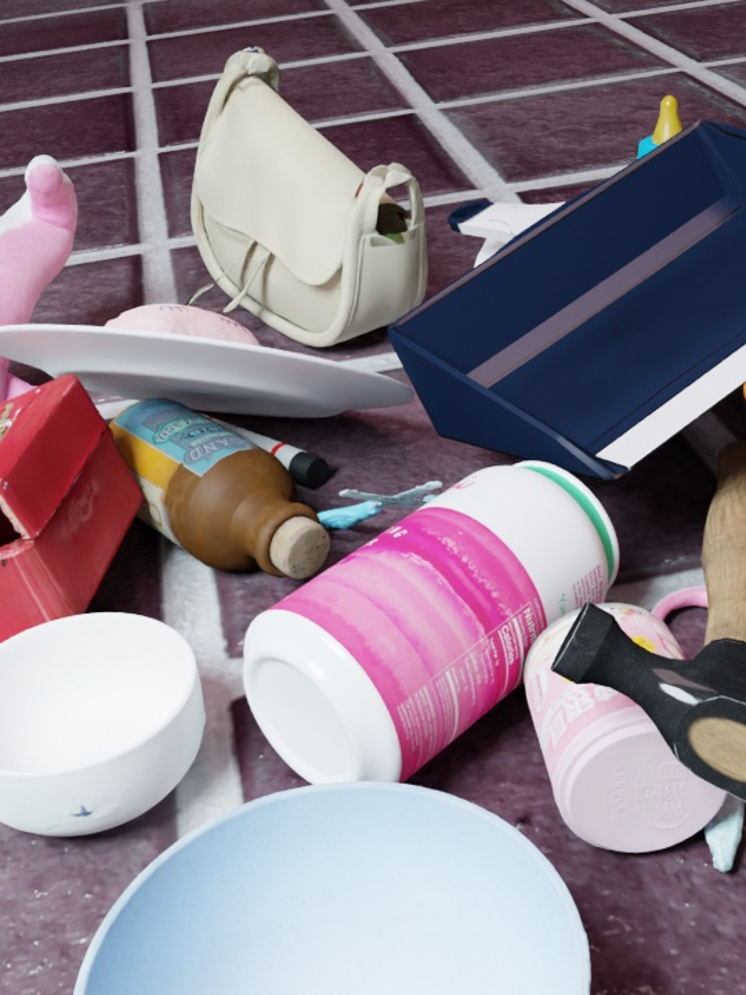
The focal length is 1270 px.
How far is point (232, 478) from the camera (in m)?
0.639
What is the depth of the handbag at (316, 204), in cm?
89.0
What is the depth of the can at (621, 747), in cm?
49.5
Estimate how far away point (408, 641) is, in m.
0.503
